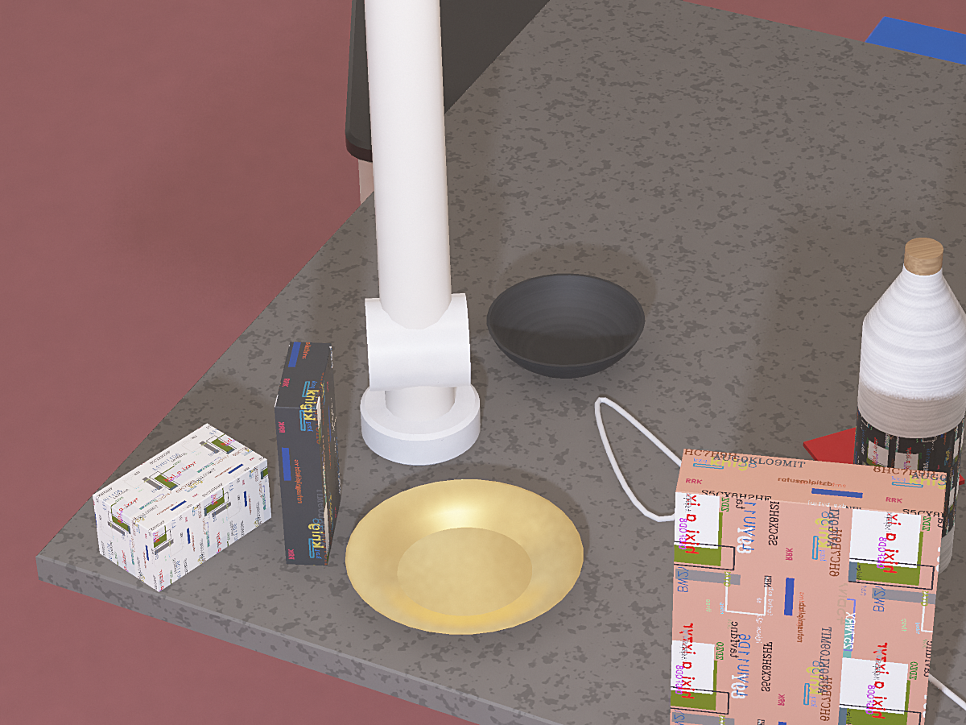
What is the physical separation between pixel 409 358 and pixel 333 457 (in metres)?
0.112

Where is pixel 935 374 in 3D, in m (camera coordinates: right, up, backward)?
(0.360, -0.010, -2.433)

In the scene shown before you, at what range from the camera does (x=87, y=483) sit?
399.0cm

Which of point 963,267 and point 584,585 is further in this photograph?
point 963,267

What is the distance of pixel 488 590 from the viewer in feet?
8.399

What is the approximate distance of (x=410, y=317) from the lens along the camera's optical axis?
263.8 centimetres

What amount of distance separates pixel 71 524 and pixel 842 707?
70.7cm

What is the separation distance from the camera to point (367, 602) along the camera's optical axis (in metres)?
2.524

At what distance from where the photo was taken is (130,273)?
172.06 inches

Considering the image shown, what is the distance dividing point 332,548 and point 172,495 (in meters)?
0.146

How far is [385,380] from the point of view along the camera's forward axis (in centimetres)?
265.6

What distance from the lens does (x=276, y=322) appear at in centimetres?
287.7

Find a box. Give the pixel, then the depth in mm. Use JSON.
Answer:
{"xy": [182, 507], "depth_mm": 2558}

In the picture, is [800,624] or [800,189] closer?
[800,624]

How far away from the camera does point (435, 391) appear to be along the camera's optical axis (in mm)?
2680

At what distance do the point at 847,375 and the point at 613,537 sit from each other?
314 mm

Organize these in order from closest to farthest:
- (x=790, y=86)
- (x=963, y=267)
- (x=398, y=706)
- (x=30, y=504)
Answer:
1. (x=963, y=267)
2. (x=790, y=86)
3. (x=398, y=706)
4. (x=30, y=504)

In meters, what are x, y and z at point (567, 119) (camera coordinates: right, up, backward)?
(0.088, 0.250, -3.152)
